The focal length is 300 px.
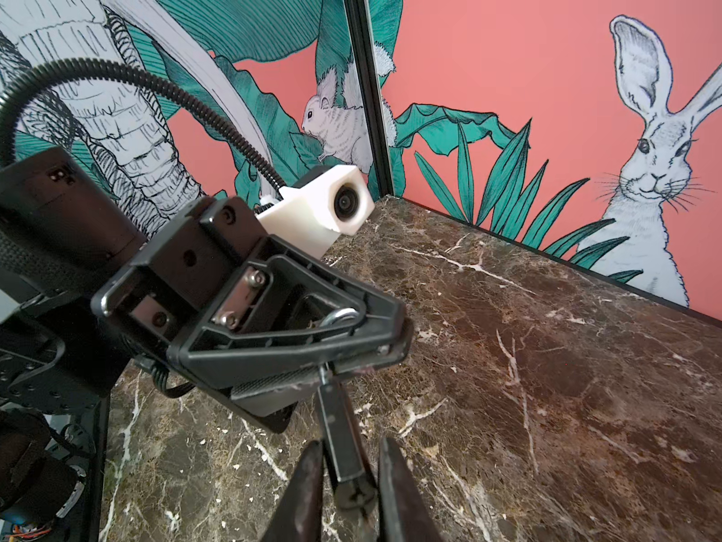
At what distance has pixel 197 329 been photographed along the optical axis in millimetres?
114

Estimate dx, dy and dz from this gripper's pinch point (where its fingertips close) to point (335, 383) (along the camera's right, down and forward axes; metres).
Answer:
(-0.003, -0.018, 0.007)

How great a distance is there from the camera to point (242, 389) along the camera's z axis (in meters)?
0.121

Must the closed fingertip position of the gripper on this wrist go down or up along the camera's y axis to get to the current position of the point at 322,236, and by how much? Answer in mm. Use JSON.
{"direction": "up", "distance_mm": 73}

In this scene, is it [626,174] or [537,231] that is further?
[537,231]

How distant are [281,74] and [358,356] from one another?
2.188 feet

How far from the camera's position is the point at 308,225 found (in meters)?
0.184

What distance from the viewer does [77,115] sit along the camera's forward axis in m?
0.464

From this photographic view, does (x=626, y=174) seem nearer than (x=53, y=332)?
No

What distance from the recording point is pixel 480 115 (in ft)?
1.787

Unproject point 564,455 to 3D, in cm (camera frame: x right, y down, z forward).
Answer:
(20.0, 17.1, 30.3)

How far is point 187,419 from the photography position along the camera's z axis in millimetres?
422

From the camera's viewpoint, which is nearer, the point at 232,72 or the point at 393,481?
the point at 393,481

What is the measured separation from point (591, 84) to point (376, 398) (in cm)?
46.3

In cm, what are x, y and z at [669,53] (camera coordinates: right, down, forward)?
(32.3, -21.3, 34.2)

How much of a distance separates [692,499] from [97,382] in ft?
1.530

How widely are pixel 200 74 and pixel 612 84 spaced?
620 millimetres

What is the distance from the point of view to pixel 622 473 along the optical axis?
0.283m

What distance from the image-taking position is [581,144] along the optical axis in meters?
0.440

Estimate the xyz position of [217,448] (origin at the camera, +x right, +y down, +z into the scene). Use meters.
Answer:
(-0.187, 0.217, 0.380)

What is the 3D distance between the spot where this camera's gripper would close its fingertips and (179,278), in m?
0.088

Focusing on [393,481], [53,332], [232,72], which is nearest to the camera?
[393,481]

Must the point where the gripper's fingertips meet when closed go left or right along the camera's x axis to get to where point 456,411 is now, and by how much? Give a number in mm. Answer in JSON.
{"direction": "right", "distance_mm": 117}

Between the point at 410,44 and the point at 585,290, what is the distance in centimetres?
51.0

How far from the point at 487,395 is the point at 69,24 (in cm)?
74.1

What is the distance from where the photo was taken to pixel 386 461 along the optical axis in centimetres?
7.5

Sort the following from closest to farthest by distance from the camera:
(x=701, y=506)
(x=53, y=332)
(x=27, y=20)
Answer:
(x=53, y=332), (x=701, y=506), (x=27, y=20)
